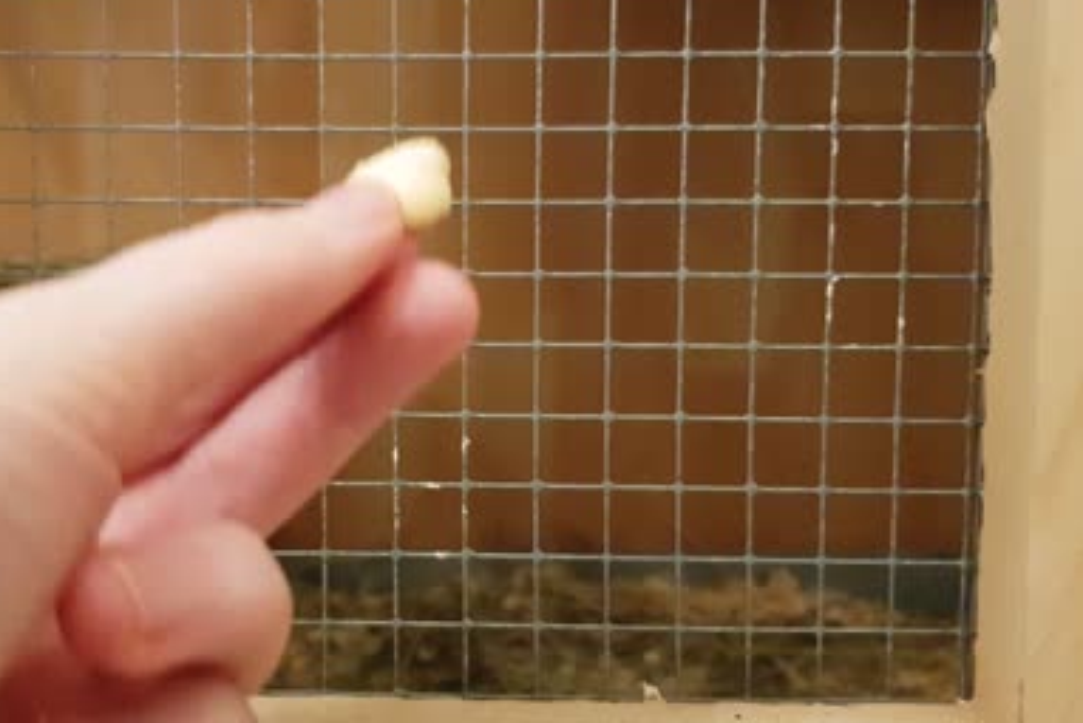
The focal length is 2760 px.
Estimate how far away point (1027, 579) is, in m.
0.423
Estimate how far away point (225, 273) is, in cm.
31.1
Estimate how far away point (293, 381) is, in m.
0.338
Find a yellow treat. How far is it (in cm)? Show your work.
Location: (412, 180)
Endpoints: (381, 151), (449, 211)
Apparent span = sqrt((449 - 381)**2 + (211 - 151)**2) = 91 px
Actual span ~ 1.1 cm
Depth = focal length * actual span / apparent span = 2760 * 1.1 / 91 = 33.4 cm
